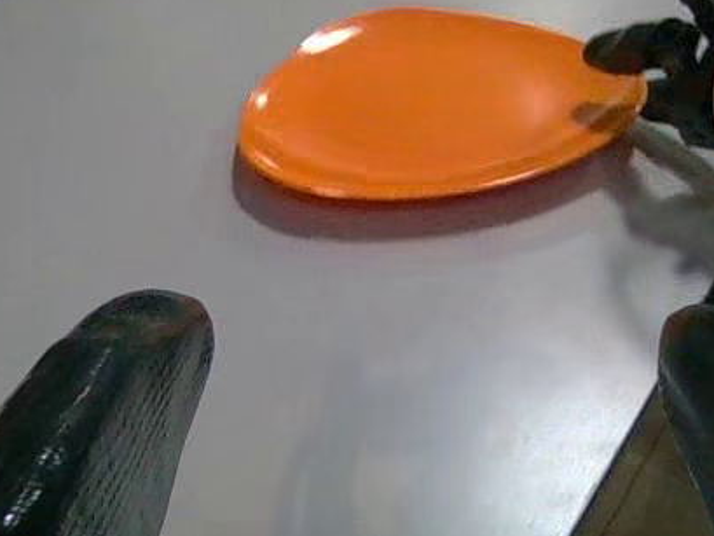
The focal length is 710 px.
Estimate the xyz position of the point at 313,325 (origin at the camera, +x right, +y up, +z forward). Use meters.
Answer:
(-0.017, -0.023, 0.285)

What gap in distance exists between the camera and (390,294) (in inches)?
11.63

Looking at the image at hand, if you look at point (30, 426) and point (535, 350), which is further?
point (535, 350)

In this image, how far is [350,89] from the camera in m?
0.42

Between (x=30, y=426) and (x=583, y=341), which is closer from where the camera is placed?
(x=30, y=426)

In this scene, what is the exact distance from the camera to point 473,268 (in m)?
0.30

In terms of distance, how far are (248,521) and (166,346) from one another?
0.16 m

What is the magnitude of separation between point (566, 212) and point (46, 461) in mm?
292

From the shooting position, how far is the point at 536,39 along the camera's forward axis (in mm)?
444

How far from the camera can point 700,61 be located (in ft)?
1.03

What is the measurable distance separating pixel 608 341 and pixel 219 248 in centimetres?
17.4

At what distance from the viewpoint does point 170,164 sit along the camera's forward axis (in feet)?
1.26

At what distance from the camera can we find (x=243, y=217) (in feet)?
1.12

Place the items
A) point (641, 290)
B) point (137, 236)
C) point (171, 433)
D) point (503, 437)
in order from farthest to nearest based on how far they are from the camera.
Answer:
point (137, 236)
point (641, 290)
point (503, 437)
point (171, 433)

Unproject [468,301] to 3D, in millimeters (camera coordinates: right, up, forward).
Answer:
(46, -13, 288)

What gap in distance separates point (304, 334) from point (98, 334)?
0.676ft

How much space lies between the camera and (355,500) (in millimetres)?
225

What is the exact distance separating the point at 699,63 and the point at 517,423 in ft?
0.63

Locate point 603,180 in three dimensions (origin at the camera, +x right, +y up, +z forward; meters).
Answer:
(0.119, 0.042, 0.337)

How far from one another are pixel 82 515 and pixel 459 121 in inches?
13.74

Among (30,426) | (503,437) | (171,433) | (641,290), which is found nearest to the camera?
(30,426)

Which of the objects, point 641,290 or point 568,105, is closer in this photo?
point 641,290

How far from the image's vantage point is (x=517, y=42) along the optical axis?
1.464 feet
